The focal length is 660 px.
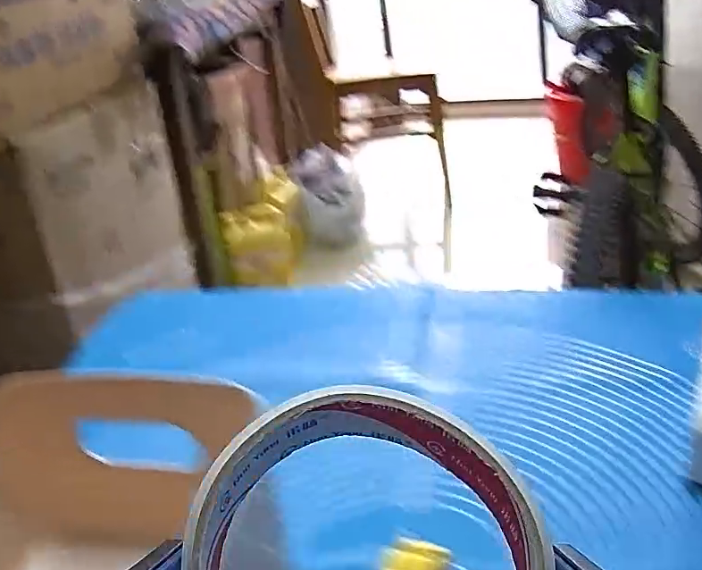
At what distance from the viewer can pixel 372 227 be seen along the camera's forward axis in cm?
195.3

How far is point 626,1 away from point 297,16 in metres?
0.982

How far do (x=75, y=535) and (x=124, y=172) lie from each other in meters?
0.836

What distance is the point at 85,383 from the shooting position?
0.338 meters

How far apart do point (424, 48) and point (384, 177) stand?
3.401 ft

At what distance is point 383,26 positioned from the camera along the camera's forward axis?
292.1cm

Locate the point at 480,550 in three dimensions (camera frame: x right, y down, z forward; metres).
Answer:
(0.072, 0.146, 0.343)

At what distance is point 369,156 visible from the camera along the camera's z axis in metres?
2.414

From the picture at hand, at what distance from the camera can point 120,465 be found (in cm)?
35.6

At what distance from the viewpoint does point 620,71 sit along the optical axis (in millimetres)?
843

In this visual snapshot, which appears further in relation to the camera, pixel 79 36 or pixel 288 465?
pixel 79 36

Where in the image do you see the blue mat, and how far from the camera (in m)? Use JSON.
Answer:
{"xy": [553, 382], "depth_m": 0.471}

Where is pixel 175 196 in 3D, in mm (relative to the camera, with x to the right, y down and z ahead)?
(-338, -179, 1256)

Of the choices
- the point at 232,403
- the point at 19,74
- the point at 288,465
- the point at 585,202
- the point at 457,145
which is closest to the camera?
the point at 232,403

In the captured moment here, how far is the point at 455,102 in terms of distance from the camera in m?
3.029

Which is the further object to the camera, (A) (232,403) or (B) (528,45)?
(B) (528,45)

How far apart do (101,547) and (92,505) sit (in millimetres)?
28

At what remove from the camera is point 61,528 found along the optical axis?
0.366m
